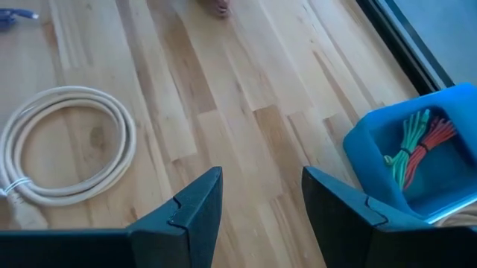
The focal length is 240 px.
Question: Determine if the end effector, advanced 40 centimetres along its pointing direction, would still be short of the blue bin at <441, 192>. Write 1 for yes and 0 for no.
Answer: 0

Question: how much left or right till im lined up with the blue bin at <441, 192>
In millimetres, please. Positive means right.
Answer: 255

